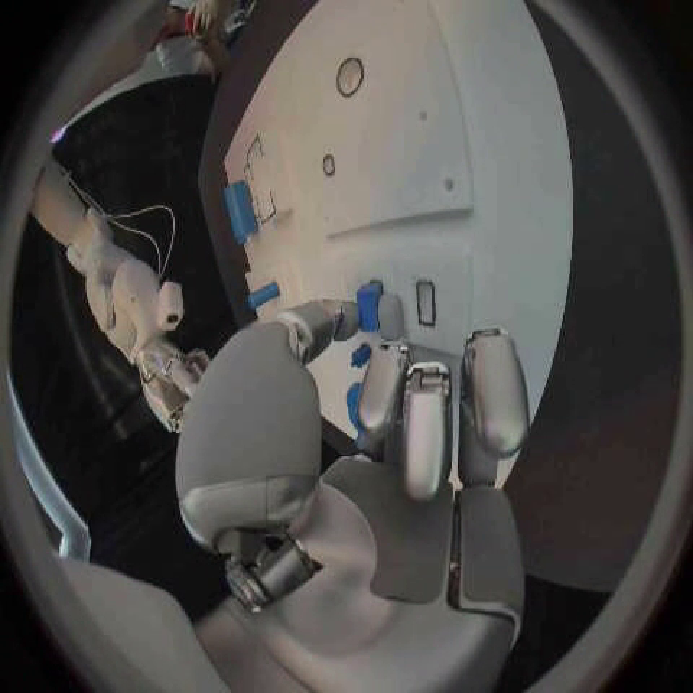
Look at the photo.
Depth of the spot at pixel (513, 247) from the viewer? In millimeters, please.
74
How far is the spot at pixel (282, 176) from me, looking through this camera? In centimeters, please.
14.6
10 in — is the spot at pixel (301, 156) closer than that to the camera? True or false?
true
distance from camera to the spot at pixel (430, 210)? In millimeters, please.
89
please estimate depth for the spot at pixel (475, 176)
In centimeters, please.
7.2
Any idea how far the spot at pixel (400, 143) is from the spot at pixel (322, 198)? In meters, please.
0.067
